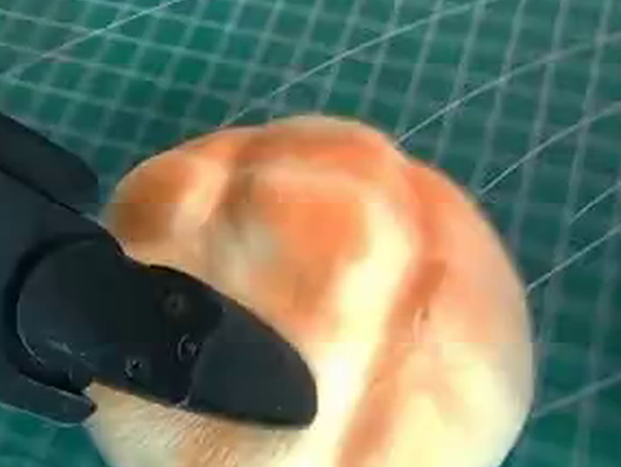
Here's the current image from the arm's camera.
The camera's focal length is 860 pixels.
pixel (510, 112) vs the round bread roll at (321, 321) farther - Pixel (510, 112).
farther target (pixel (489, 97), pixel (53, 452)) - Pixel (489, 97).
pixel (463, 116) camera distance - 20.0 centimeters.
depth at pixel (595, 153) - 19.5 centimeters.
